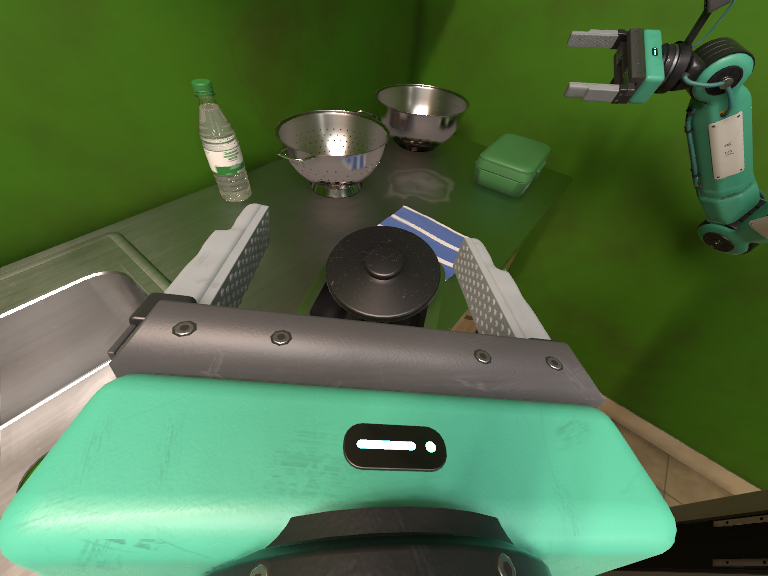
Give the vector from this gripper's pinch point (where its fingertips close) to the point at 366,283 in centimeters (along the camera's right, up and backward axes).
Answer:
(-1.3, -2.1, -20.9)

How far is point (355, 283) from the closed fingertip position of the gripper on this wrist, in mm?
212

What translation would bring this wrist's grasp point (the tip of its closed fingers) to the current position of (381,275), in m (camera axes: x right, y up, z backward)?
(0.005, -0.011, -0.202)

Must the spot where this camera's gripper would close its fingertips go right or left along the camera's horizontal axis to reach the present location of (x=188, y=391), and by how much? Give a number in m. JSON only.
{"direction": "left", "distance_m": 0.028}

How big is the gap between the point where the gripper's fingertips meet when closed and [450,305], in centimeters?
36.8

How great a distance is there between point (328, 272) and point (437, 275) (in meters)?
0.137

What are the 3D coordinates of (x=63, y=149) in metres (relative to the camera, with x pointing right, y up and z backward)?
(-0.514, 0.222, -0.488)

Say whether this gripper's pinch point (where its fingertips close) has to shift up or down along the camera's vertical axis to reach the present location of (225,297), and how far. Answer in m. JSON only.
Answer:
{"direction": "down", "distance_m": 0.030}

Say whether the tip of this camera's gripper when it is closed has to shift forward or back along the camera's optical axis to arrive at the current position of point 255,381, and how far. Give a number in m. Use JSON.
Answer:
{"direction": "back", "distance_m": 0.099}

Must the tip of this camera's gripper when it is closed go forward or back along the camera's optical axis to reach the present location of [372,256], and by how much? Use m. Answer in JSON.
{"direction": "forward", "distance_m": 0.216}

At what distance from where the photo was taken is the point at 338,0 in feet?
2.356

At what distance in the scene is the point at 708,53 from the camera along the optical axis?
47.1cm

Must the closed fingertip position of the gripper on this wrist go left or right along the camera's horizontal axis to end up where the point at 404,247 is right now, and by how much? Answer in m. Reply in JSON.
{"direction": "right", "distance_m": 0.035}

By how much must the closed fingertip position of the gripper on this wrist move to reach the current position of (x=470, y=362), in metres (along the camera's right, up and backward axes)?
(0.030, -0.045, 0.086)

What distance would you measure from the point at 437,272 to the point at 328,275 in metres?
0.137

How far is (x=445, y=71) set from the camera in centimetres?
98.5

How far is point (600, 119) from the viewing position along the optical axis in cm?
81.0

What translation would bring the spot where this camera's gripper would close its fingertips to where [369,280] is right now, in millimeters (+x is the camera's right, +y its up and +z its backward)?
(-10, -17, -211)

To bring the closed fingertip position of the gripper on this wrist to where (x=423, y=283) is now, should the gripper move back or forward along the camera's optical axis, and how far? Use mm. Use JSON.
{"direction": "forward", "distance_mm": 213}

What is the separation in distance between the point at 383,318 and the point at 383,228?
5.49 inches
